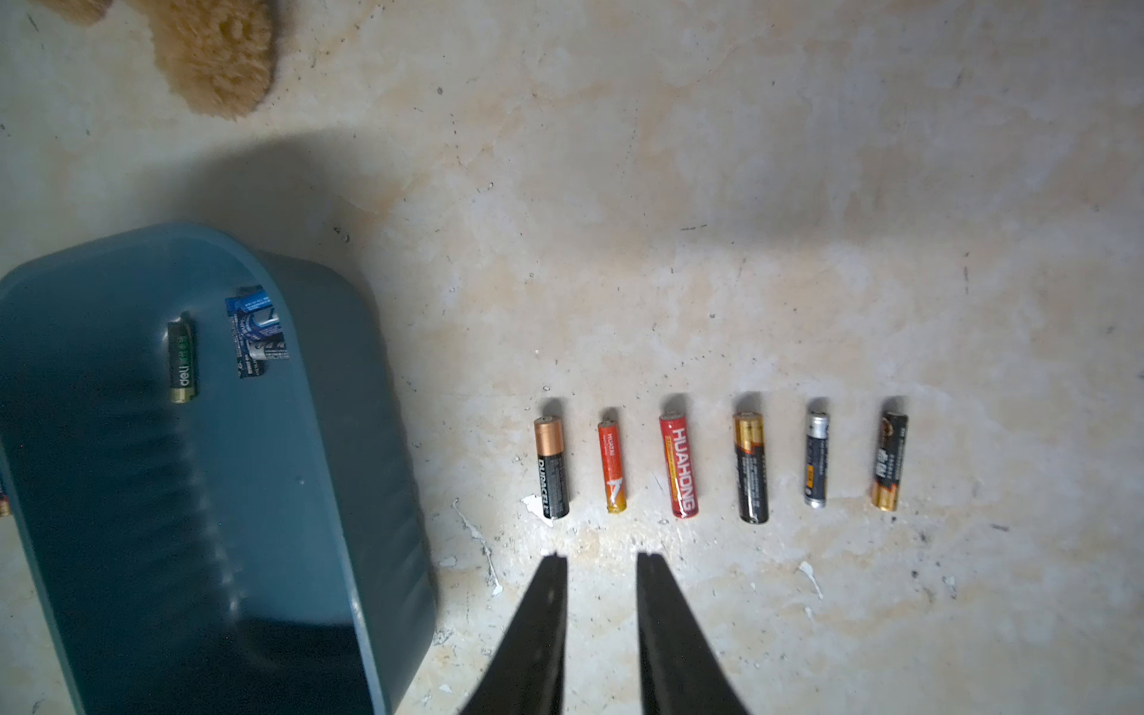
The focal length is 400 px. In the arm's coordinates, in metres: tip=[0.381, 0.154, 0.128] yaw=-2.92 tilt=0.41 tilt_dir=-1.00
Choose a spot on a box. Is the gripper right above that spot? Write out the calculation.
Box: pixel (186, 526)
Where the gripper would land: (625, 438)
Offset right in the image ≈ -0.256 m
Offset up in the image ≈ -0.057 m
Image right, in the arm's axes = (cos(yaw), sin(yaw)) = (cos(-2.92), sin(-2.92)) = (-0.976, -0.220)
Image up, in the arm's axes = (-sin(yaw), cos(yaw)) = (0.220, -0.976)
Move = offset right × image right + offset up × image up = -0.256 × (-0.976, -0.220) + (-0.057) × (0.220, -0.976) = (0.237, 0.112) m
Target = tip + move = (0.381, 0.154) + (0.237, 0.112) = (0.618, 0.266) m
Distance to move = √(0.237² + 0.112²) = 0.262 m
Lined up (within 0.02 m)? 0.262 ≥ 0.02, so no
